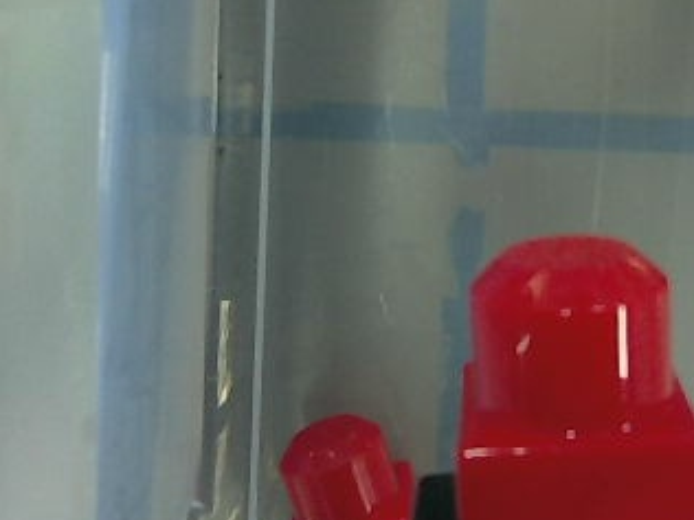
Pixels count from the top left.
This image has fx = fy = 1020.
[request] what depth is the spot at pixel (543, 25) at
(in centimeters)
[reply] 24.9 cm, roughly.
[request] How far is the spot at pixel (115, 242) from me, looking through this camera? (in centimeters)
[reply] About 22.2 cm from the camera.
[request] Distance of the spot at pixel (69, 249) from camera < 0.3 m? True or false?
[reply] True
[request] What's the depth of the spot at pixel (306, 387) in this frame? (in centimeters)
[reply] 27.7 cm.
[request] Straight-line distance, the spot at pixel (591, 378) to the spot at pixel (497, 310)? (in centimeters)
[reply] 1.5 cm or so.
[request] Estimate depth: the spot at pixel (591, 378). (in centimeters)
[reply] I'd estimate 12.4 cm.
